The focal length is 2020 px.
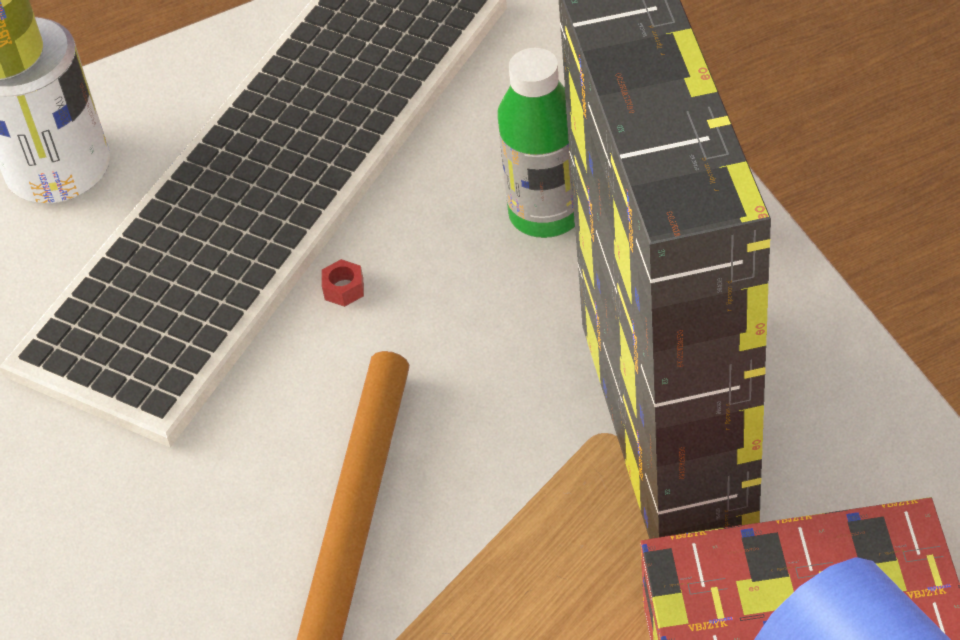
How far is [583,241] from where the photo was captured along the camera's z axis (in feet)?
3.847

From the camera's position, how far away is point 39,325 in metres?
1.291

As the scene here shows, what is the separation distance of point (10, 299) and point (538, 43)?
411mm

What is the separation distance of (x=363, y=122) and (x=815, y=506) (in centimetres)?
42.5

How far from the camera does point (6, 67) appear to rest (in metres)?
1.288

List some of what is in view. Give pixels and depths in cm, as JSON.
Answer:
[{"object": "box", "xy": [668, 262], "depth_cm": 94.6}, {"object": "can", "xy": [51, 125], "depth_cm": 132.3}]

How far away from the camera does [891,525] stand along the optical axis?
107.6cm

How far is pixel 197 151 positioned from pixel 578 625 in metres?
0.450

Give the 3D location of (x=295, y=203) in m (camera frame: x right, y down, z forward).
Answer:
(-0.122, -0.077, 1.337)

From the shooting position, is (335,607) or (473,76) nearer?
(335,607)

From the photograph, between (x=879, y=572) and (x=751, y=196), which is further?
(x=751, y=196)

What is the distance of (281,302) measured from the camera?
1.302 metres

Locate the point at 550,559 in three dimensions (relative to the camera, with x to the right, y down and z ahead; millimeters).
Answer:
(41, 138, 1162)

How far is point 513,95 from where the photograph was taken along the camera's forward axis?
124.7 cm

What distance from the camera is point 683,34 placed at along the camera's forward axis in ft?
3.349

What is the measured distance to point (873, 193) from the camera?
2.480 metres

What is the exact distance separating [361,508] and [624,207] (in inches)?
11.08
